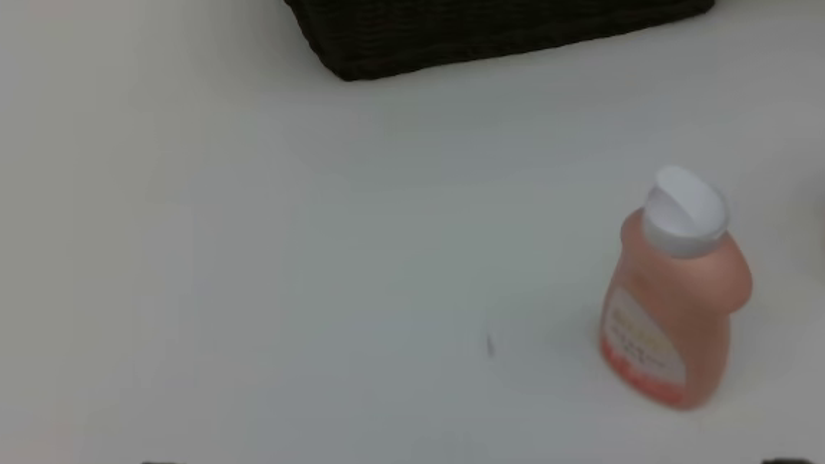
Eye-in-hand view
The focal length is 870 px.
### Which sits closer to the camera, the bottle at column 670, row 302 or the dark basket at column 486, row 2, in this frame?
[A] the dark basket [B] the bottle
B

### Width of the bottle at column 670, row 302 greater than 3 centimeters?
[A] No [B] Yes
B

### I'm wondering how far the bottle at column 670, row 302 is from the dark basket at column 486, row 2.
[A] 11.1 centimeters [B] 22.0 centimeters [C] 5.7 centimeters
B

